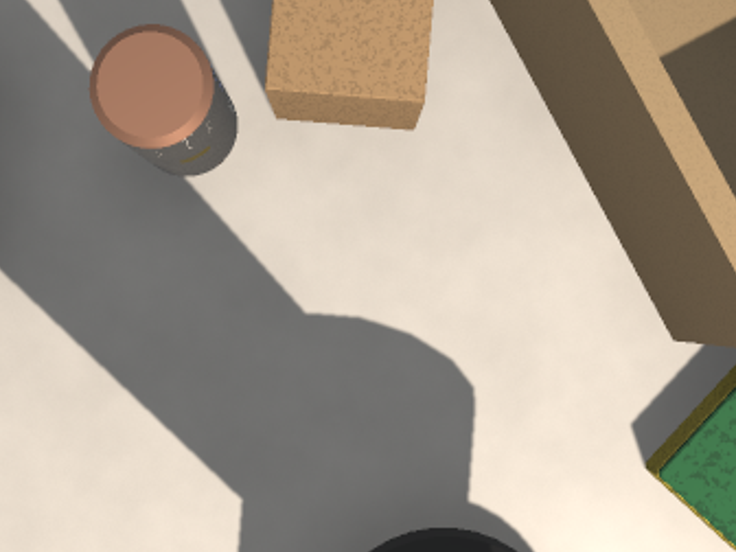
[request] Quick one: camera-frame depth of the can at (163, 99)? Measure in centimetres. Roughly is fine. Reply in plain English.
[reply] The camera is separated from the can at (163, 99) by 56 cm.
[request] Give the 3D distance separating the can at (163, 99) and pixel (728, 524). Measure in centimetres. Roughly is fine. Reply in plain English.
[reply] From the can at (163, 99) to pixel (728, 524) it is 34 cm.
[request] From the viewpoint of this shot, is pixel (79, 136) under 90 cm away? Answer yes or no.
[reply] Yes
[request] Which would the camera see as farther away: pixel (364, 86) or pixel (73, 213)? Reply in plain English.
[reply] Between pixel (73, 213) and pixel (364, 86), the one that lies farther from the camera is pixel (73, 213).
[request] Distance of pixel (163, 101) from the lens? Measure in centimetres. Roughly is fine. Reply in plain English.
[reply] Looking through the camera, pixel (163, 101) is about 56 cm away.
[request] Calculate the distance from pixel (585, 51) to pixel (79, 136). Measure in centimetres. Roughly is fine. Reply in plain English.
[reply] The segment joining pixel (585, 51) and pixel (79, 136) has a length of 27 cm.
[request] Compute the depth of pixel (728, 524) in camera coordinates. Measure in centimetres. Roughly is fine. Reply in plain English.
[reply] The z-distance from the camera to pixel (728, 524) is 66 cm.
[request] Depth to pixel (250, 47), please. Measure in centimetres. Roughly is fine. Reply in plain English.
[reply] The camera sees pixel (250, 47) at a depth of 70 cm.
